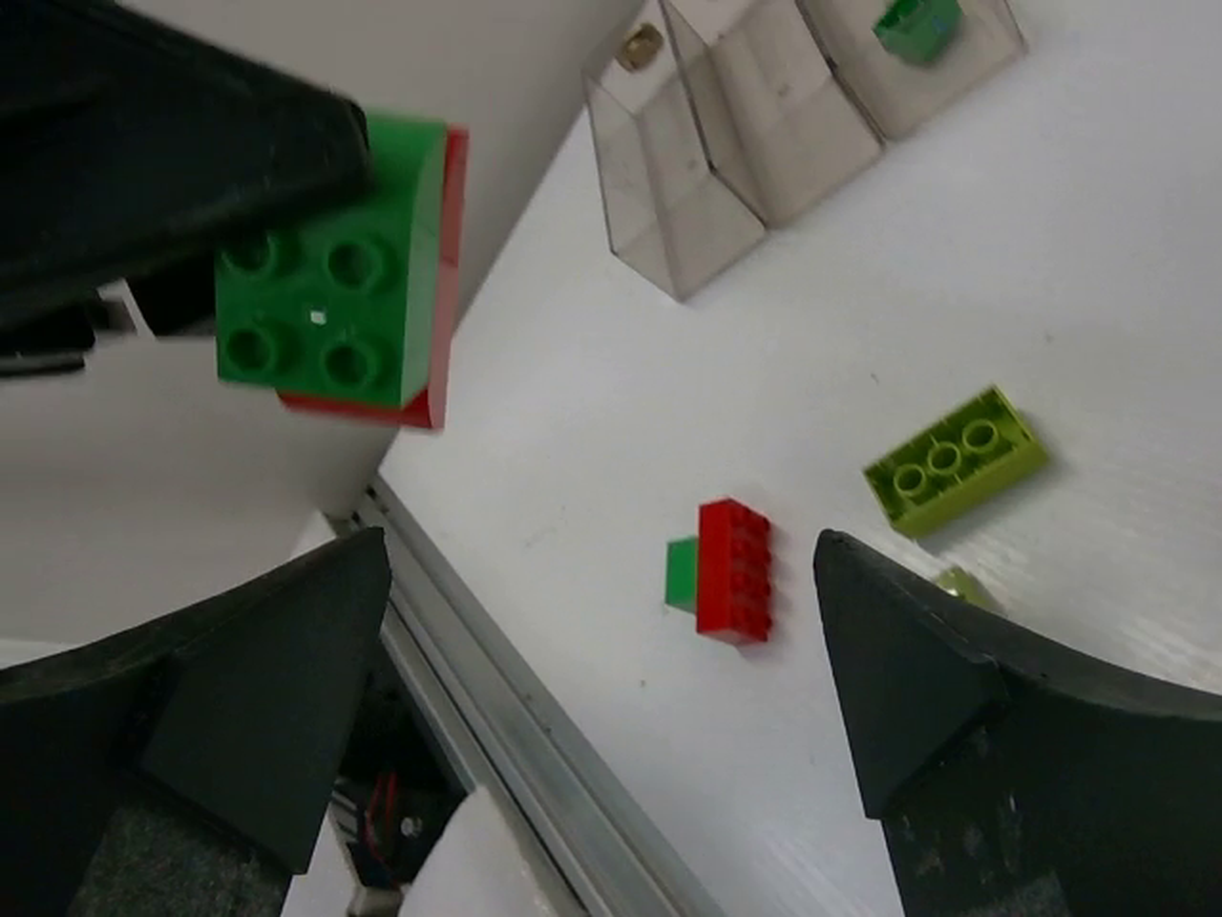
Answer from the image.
Query: hey, in this photo is the red lego at 736,558 on the left or right side of the yellow-green lego at 978,449?
Result: left
Query: Is the yellow-green lego at 978,449 more than 2 centimetres in width?
Result: Yes
